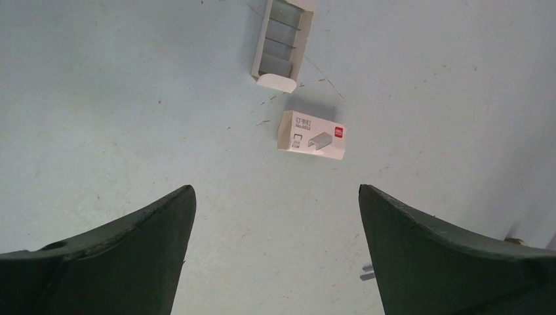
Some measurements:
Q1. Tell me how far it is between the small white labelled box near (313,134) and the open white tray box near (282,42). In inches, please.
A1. about 2.8 inches

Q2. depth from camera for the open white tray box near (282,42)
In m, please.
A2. about 0.199 metres

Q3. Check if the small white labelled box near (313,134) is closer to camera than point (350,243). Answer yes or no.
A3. yes

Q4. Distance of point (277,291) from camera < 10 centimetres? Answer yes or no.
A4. no

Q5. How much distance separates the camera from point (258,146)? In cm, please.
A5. about 22.0 centimetres

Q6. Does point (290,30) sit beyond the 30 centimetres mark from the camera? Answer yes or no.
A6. no

